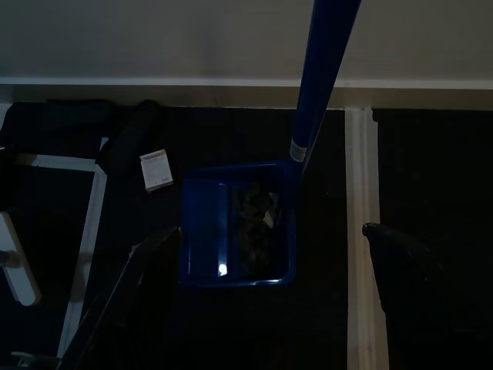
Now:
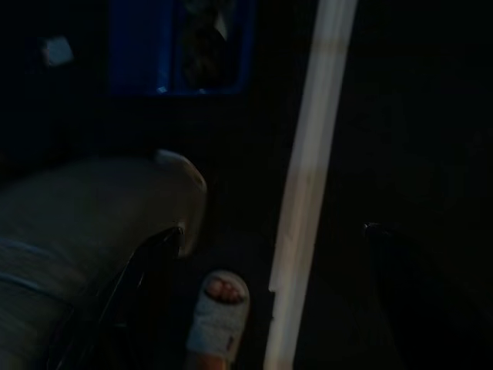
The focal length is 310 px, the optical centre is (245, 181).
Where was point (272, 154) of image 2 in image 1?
[329, 329]
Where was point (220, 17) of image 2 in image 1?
[266, 216]
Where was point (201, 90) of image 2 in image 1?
[257, 282]
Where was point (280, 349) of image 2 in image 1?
out of view
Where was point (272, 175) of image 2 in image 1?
[332, 351]
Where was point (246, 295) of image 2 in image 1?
out of view
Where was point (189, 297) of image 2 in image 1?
out of view
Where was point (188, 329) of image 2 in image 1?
out of view
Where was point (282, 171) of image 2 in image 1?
[342, 346]
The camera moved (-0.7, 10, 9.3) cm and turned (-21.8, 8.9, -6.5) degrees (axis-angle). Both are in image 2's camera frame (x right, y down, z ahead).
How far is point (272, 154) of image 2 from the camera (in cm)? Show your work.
In image 1: (329, 329)
Lens distortion: small
With the camera's turn undone = (329, 329) rotated by (21.8, -8.9, 6.5) degrees = (264, 204)
Disparity in y = 204 − 154 = 50 px
Pixels from centre = 204 − 181 = 23 px
Depth = (focal length × move down − pixels from centre × move ahead) / disparity = (310 × 10 − 23 × 9.3) / 50 = (3100 − 213.9) / 50 = 2886.1 / 50 = 57.7 cm
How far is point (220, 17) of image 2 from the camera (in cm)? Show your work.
In image 1: (266, 216)
Lens distortion: small
With the camera's turn undone = (266, 216) rotated by (21.8, -8.9, 6.5) degrees = (220, 95)
Disparity in y = 95 − 17 = 78 px
Pixels from centre = 95 − 181 = -86 px
Depth = (focal length × move down − pixels from centre × move ahead) / disparity = (310 × 10 − (-86) × 9.3) / 78 = (3100 − (-799.8)) / 78 = 3899.8 / 78 = 50.0 cm
